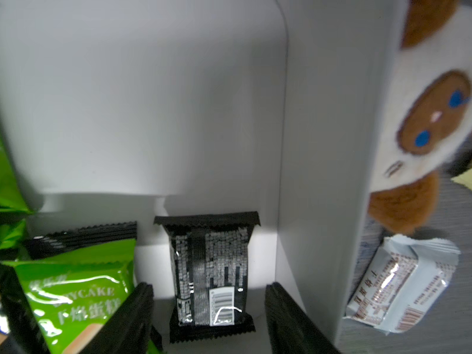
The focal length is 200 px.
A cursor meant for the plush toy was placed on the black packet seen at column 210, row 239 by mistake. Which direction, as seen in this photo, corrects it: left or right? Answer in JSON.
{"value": "right"}
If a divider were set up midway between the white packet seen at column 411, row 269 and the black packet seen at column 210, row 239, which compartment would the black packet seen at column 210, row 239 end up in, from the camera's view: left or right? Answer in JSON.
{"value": "left"}
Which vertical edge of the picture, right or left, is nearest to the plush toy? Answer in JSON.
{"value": "right"}
